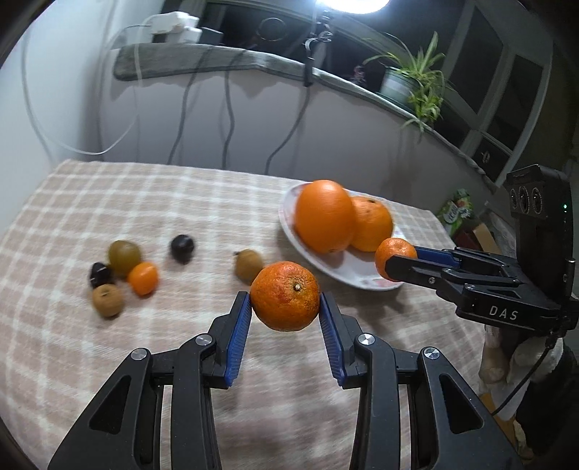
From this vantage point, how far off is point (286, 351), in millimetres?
Approx. 160 millimetres
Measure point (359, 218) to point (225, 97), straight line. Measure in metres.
Approx. 0.372 metres
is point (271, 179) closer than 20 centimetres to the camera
No
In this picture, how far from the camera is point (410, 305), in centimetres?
Approx. 23.4 centimetres
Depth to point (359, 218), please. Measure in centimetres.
Approx. 23.7 centimetres
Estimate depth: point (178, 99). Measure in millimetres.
Approx. 358 millimetres
